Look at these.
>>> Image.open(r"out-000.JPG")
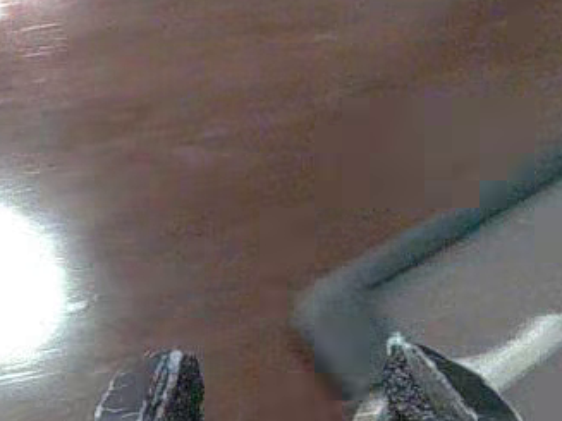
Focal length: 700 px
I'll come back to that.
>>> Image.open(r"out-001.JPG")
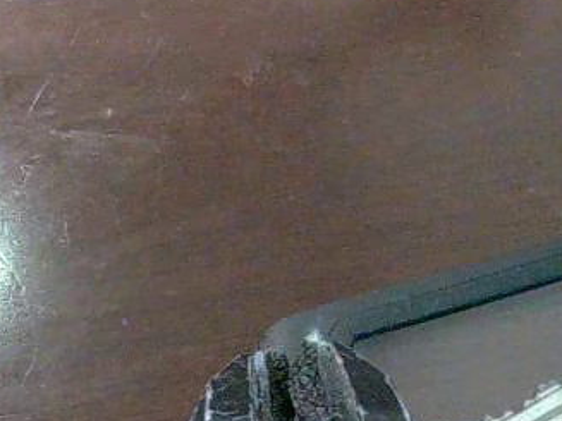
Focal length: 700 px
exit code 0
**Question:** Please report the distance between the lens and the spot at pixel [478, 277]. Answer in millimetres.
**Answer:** 144

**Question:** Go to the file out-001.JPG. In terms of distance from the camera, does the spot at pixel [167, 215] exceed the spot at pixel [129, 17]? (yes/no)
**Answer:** No.

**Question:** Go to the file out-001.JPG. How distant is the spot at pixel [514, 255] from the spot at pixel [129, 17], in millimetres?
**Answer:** 92

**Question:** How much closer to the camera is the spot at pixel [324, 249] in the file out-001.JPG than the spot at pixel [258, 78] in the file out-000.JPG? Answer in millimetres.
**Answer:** 56

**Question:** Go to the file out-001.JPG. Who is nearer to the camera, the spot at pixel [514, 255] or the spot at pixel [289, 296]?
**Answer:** spot at pixel [289, 296]

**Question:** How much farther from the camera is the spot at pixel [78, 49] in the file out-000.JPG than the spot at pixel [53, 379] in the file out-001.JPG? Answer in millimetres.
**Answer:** 75

